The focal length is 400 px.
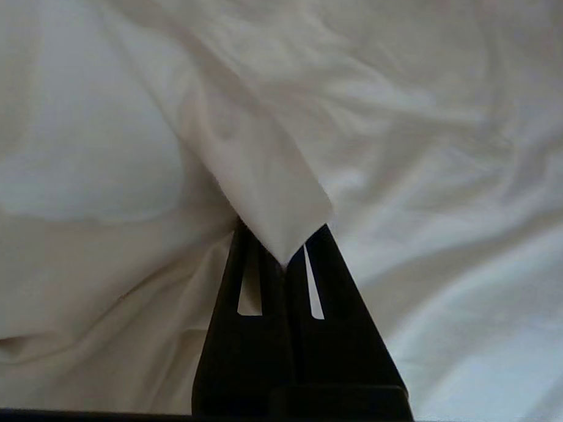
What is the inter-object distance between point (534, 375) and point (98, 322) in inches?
17.77

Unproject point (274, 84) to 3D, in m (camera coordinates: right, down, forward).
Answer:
(-0.008, -0.129, 0.409)

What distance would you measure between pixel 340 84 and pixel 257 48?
0.361 ft

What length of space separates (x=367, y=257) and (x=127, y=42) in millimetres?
276

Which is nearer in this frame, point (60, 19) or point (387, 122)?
point (60, 19)

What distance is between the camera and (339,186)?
0.40m

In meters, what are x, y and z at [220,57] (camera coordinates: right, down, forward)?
(-0.058, -0.146, 0.375)

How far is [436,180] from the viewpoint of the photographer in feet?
1.58

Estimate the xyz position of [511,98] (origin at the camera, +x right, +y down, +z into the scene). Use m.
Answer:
(0.373, -0.185, 0.690)

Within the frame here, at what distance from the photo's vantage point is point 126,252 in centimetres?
25.1

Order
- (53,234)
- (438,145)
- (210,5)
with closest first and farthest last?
(53,234) → (210,5) → (438,145)

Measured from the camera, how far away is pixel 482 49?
2.305ft

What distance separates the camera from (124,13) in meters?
0.29

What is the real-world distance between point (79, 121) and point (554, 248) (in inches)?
22.72

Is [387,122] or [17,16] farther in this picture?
[387,122]

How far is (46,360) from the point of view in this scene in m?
0.22

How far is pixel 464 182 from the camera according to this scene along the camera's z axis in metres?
0.51

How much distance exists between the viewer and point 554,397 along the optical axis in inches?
18.65

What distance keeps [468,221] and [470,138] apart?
14.7 centimetres

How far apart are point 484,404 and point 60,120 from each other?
1.479ft

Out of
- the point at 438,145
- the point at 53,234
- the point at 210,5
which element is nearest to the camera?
the point at 53,234

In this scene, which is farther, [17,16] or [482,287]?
[482,287]

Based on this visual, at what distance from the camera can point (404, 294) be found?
0.40 meters
